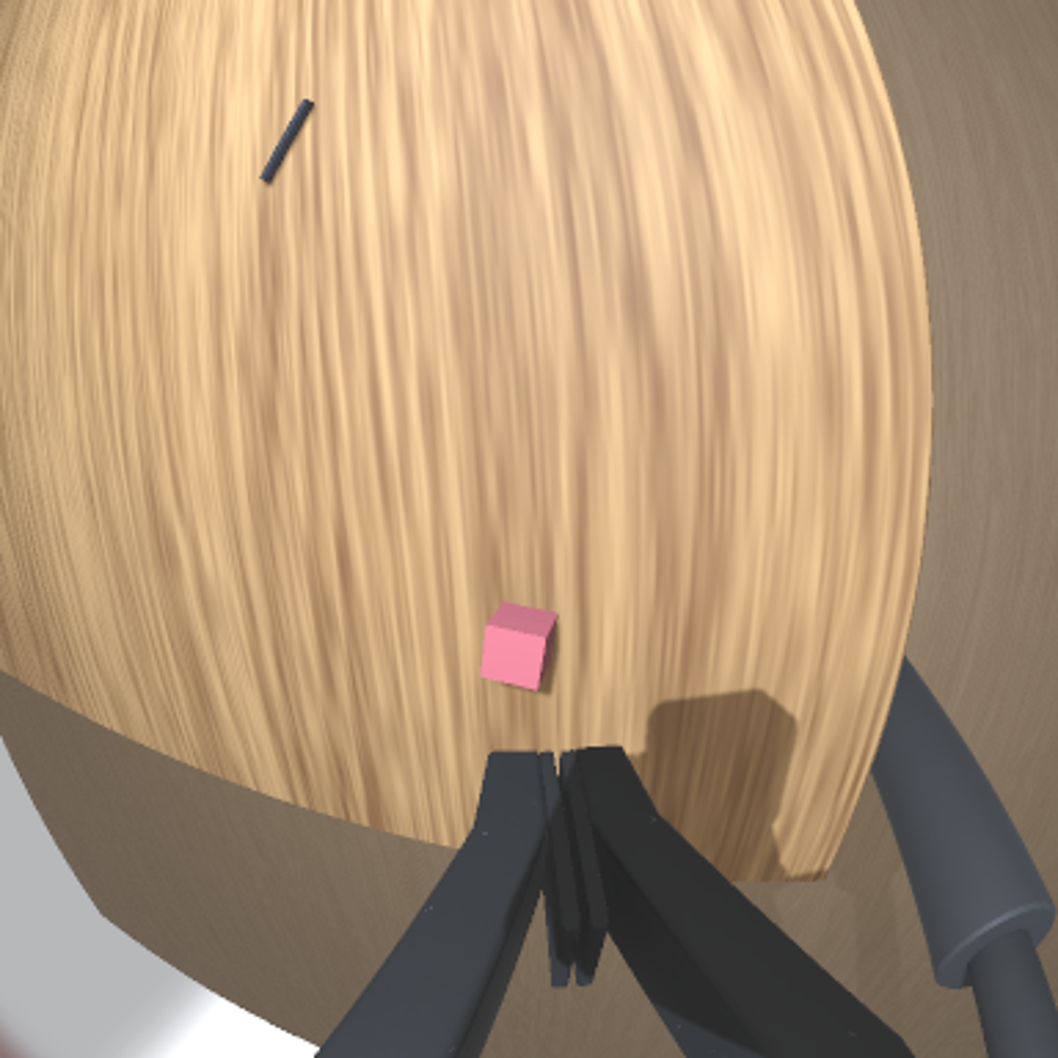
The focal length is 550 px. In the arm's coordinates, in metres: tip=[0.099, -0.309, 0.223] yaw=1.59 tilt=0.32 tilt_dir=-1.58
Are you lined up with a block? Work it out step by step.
Block: pixel (519, 646)
Going straight down, the gripper lands at: (623, 552)
Offset right in the picture ≈ -0.034 m
Offset up in the picture ≈ -0.031 m
Picture right, in the arm's axes = (cos(yaw), sin(yaw)) = (cos(1.59), sin(1.59)) = (-0.019, 1.000)
Picture up, in the arm's axes = (-sin(yaw), cos(yaw)) = (-1.000, -0.019)
Move = offset right × picture right + offset up × picture up = -0.034 × (-0.019, 1.000) + (-0.031) × (-1.000, -0.019) = (0.032, -0.033) m
Goal = tip + move = (0.099, -0.309) + (0.032, -0.033) = (0.131, -0.342) m
Length of the move = √(0.032² + (-0.033)²) = 0.046 m
Lined up (within 0.02 m)? 0.046 ≥ 0.02, so no
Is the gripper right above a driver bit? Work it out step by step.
Driver bit: pixel (287, 141)
Going straight down, the gripper lands at: (623, 552)
Offset right in the picture ≈ -0.138 m
Offset up in the picture ≈ 0.180 m
Picture right, in the arm's axes = (cos(yaw), sin(yaw)) = (cos(1.59), sin(1.59)) = (-0.019, 1.000)
Picture up, in the arm's axes = (-sin(yaw), cos(yaw)) = (-1.000, -0.019)
Move = offset right × picture right + offset up × picture up = -0.138 × (-0.019, 1.000) + 0.180 × (-1.000, -0.019) = (-0.177, -0.141) m
Goal = tip + move = (0.099, -0.309) + (-0.177, -0.141) = (-0.078, -0.450) m
Length of the move = √((-0.177)² + (-0.141)²) = 0.226 m
Lined up (within 0.02 m)? 0.226 ≥ 0.02, so no
